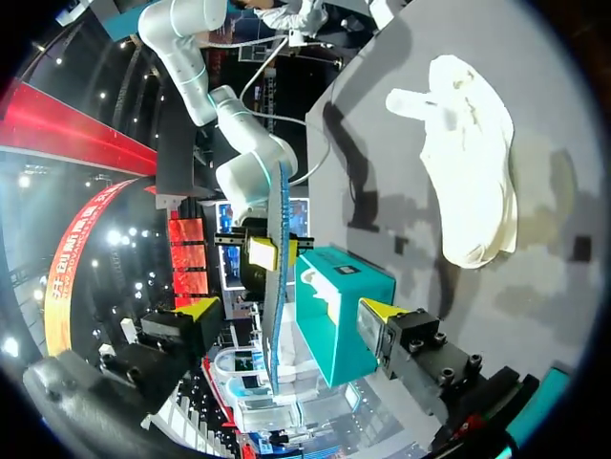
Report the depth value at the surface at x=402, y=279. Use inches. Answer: The camera is 14.8 in from the surface at x=402, y=279.
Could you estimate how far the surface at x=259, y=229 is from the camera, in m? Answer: About 0.270 m from the camera.
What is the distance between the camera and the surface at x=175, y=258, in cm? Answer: 522.3 cm, roughly.
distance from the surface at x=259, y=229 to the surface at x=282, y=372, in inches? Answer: Looks like 212.2 in.
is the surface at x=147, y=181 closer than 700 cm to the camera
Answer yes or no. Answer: Yes
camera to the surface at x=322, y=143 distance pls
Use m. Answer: I'd say 0.752 m.
